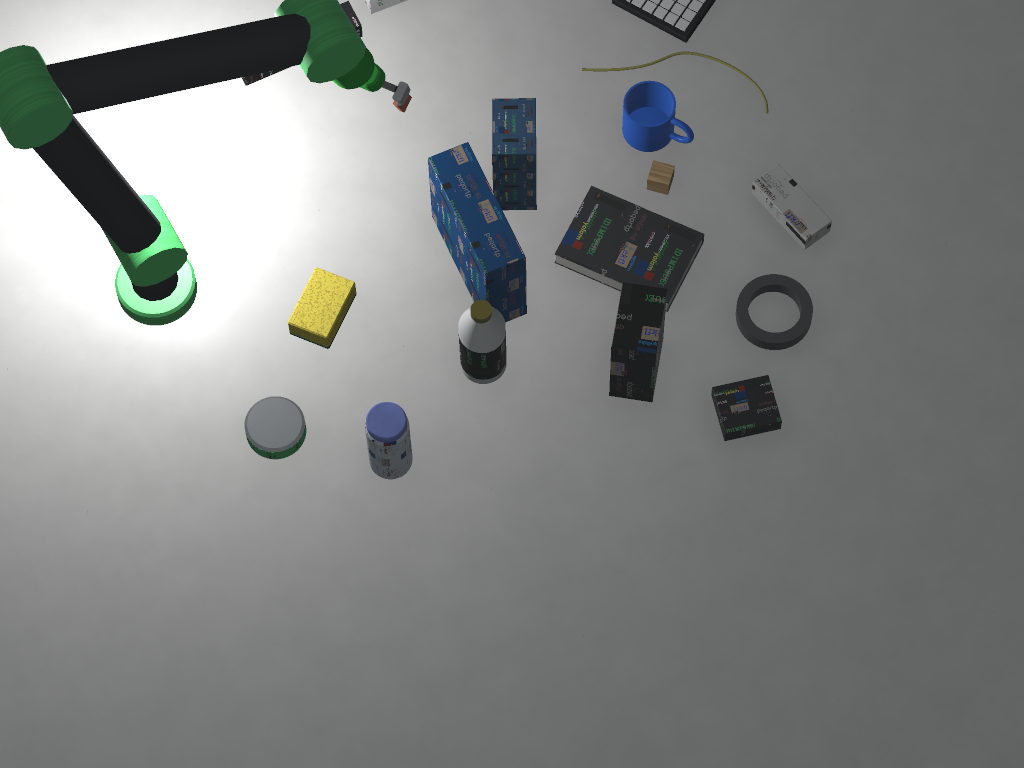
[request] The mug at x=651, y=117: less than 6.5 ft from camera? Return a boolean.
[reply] False
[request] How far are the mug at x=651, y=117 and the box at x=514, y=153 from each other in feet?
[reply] ~1.0 ft.
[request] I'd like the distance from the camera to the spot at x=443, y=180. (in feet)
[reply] ~14.4 ft.
